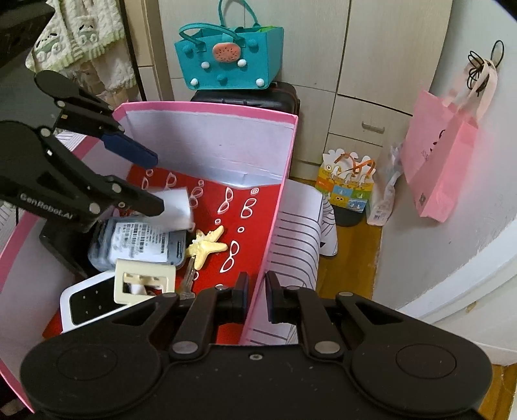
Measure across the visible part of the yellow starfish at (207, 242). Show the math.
Real span ≈ 4.3 cm
Edges: (188, 257), (223, 231)
Apparent span = √((223 − 188)² + (257 − 231)²) = 44 px
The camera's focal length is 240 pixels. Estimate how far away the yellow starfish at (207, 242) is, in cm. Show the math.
Distance from the camera = focal length × real span / apparent span = 240 × 4.3 / 44 = 23.5 cm
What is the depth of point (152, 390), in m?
0.04
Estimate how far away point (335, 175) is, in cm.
98.5
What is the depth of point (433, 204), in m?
0.47
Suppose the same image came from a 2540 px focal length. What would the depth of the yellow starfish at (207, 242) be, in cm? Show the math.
Distance from the camera = focal length × real span / apparent span = 2540 × 4.3 / 44 = 248.2 cm
